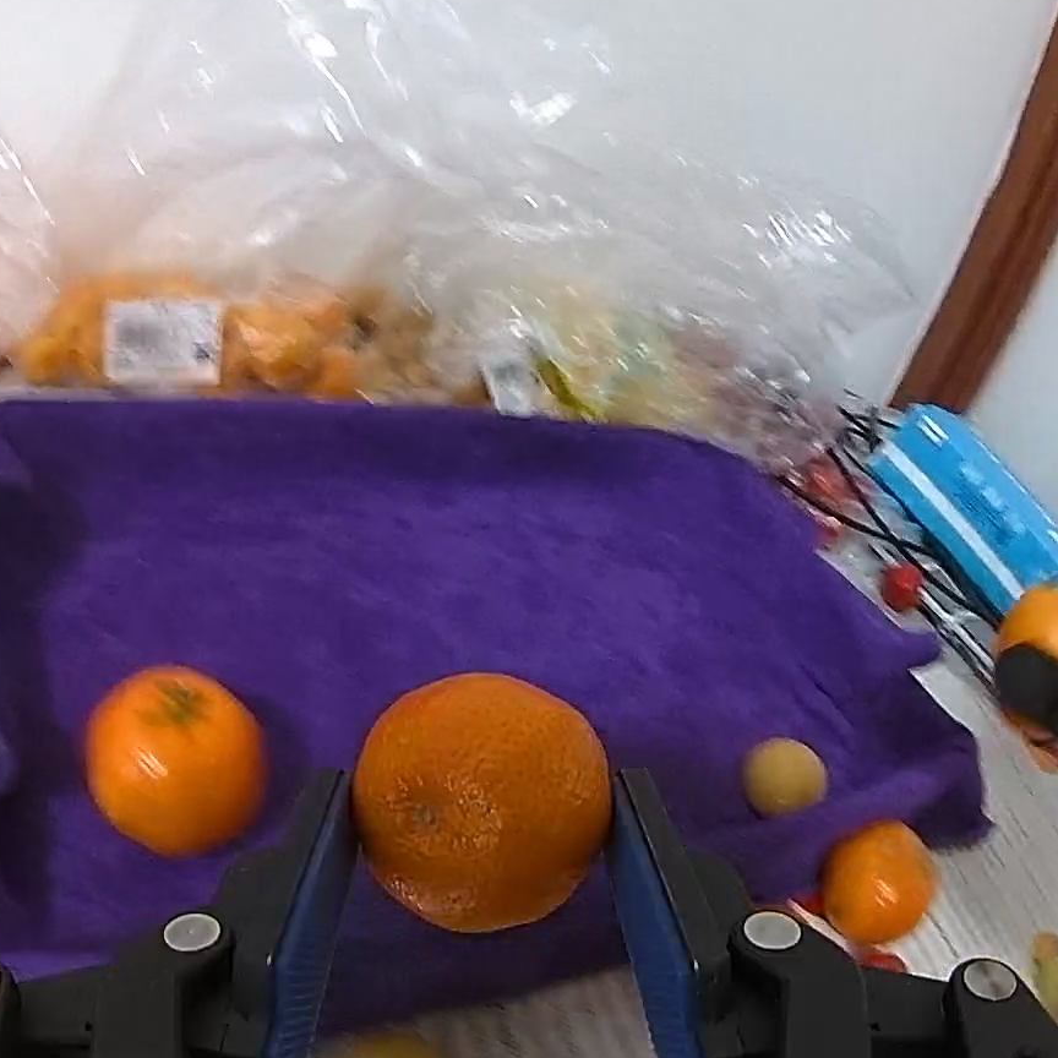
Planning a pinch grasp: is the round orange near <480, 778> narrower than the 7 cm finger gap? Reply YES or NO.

YES.

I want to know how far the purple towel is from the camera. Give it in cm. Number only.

26.8

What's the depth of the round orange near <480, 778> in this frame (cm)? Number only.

10.3

